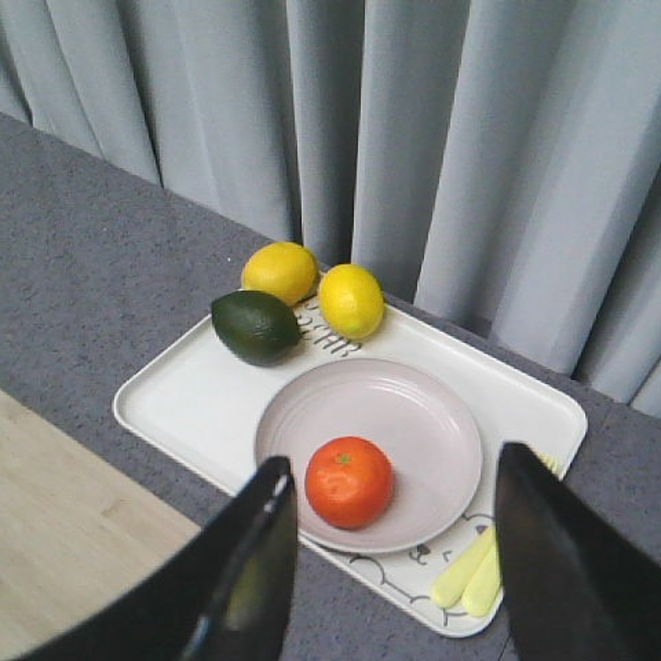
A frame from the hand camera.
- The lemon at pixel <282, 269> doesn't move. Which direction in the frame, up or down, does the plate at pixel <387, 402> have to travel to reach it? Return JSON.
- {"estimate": "up"}
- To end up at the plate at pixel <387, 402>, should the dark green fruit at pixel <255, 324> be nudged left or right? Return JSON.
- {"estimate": "right"}
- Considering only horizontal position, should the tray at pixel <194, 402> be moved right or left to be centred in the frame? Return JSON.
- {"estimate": "right"}
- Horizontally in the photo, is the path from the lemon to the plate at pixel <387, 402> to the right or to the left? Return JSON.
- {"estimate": "right"}
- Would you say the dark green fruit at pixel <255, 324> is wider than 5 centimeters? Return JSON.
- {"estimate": true}
